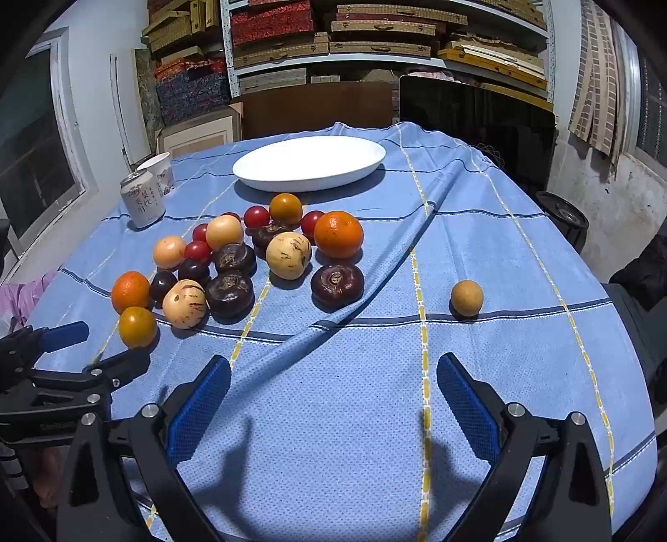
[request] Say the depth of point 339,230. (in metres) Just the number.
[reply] 0.222
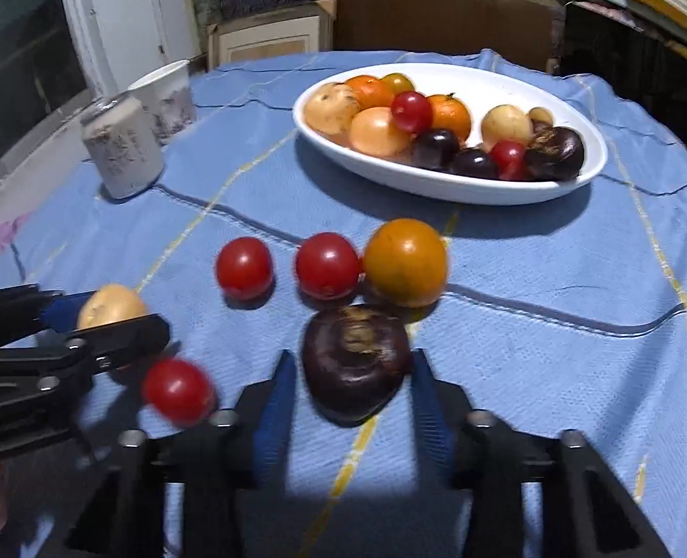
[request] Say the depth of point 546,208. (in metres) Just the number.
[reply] 0.179
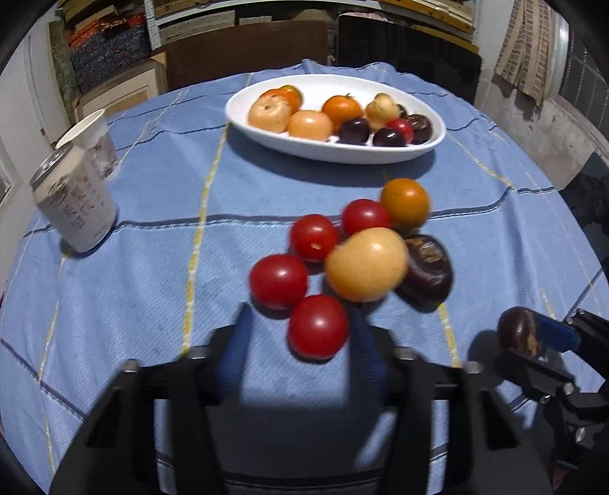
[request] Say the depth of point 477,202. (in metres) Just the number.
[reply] 0.183
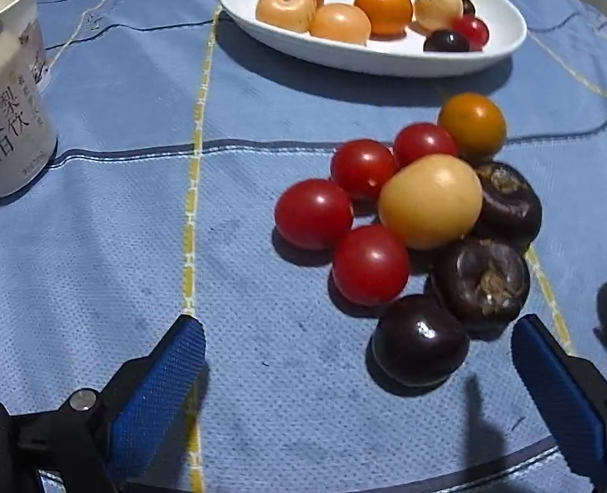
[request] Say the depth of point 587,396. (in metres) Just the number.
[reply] 0.063
